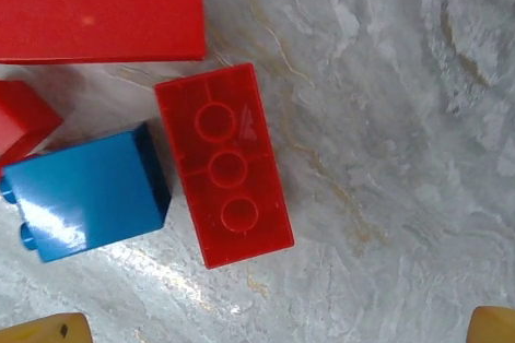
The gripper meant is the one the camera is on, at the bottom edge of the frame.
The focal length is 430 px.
how far do my fingers have to go to hit the blue brick near [89, 193], each way
Measure in centimeters.
left by 5.6 cm, up by 1.2 cm and forward by 4.2 cm
Which direction along each gripper axis, and how far, to get the fingertips on the long red brick near [83, 13]? Measure in centimeters.
left by 5.4 cm, up by 6.1 cm and forward by 5.5 cm
Please give the three-axis offset from the jaws to the upturned red brick near [222, 164]. Measure in centimeters.
left by 1.9 cm, up by 1.3 cm and forward by 6.0 cm
